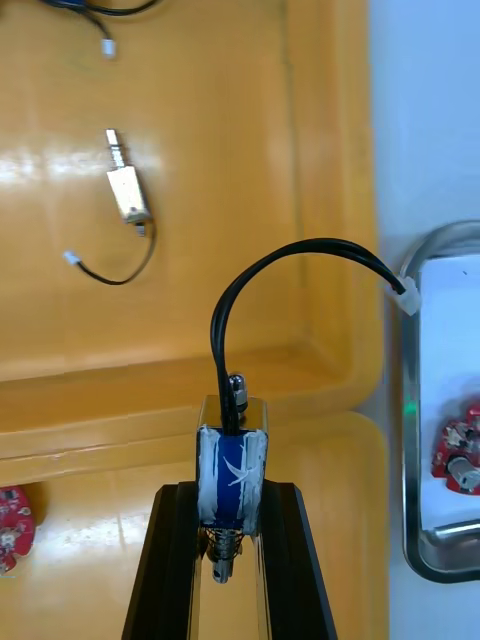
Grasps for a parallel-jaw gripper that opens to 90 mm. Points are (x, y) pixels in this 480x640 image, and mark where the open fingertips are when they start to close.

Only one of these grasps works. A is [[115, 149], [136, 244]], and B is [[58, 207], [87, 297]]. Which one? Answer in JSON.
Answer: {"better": "A", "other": "misses"}

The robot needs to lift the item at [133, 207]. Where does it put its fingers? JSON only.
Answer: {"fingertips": [[103, 208], [162, 189]]}

